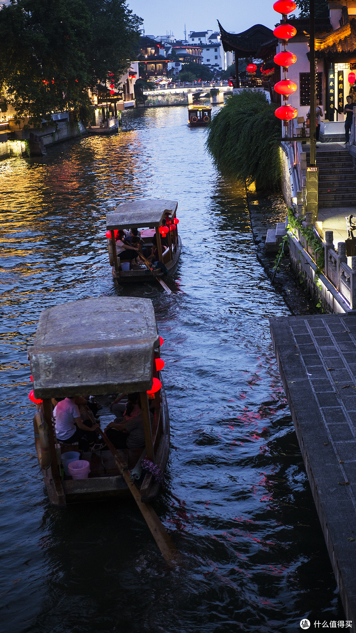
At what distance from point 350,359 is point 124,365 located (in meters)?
3.66

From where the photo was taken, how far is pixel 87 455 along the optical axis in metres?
7.71

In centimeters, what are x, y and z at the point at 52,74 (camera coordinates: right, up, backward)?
(-906, 1742, -4281)

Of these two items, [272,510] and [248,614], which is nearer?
[248,614]

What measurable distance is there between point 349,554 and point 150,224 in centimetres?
1087

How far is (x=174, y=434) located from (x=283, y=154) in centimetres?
1552

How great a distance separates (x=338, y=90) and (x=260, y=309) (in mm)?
15160

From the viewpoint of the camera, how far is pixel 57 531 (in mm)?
7273

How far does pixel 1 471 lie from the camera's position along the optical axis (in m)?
8.64

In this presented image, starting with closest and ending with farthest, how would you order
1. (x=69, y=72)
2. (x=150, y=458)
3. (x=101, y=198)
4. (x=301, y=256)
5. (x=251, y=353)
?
(x=150, y=458)
(x=251, y=353)
(x=301, y=256)
(x=101, y=198)
(x=69, y=72)

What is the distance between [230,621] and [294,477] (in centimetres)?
244

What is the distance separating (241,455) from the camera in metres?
8.61

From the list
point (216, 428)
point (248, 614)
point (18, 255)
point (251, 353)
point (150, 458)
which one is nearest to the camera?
point (248, 614)

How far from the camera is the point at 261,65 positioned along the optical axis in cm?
4831

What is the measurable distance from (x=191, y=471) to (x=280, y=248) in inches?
394

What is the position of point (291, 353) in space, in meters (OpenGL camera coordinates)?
(1.70, -0.56, -8.91)

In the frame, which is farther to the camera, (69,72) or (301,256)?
(69,72)

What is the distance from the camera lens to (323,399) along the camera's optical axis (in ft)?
25.0

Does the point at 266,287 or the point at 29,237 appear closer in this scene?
the point at 266,287

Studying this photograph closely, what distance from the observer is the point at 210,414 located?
9750 millimetres

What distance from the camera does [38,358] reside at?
262 inches

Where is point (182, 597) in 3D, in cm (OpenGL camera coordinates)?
(4, -289, -612)

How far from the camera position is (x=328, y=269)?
11.5 meters
